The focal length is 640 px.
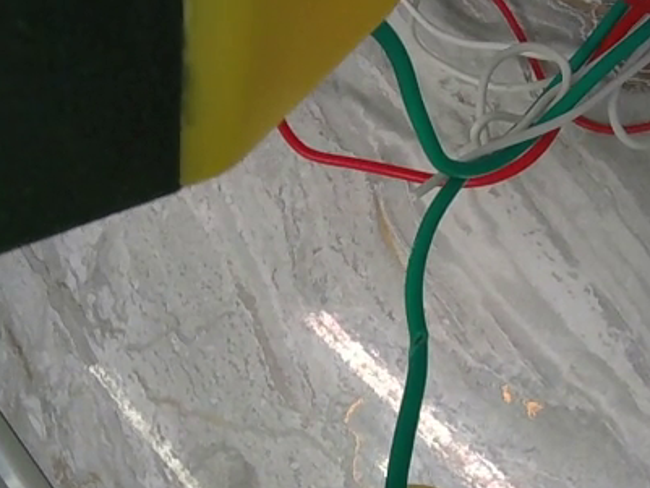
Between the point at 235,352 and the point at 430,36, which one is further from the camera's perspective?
the point at 235,352

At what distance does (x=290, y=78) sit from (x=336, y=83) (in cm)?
14.2

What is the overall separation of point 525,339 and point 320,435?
2.90 inches

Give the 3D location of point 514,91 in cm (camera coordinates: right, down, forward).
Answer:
(5.0, -4.0, 16.5)

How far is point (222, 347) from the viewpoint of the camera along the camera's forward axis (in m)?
0.219

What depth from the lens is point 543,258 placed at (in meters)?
0.160

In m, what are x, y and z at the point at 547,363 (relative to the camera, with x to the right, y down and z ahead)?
(0.058, 0.031, 0.158)

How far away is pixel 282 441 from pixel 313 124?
102 mm

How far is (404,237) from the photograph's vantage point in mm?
181

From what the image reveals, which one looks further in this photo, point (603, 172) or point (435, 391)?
point (435, 391)

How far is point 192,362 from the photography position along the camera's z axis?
226mm

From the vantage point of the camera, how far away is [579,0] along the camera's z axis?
15.6 cm

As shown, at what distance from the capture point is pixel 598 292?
15.2 centimetres

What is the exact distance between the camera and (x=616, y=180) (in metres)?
0.150

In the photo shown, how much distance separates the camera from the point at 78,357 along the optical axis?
0.260m

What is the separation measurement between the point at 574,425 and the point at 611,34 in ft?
0.314

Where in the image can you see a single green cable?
[414,331]

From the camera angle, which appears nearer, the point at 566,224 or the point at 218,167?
the point at 218,167
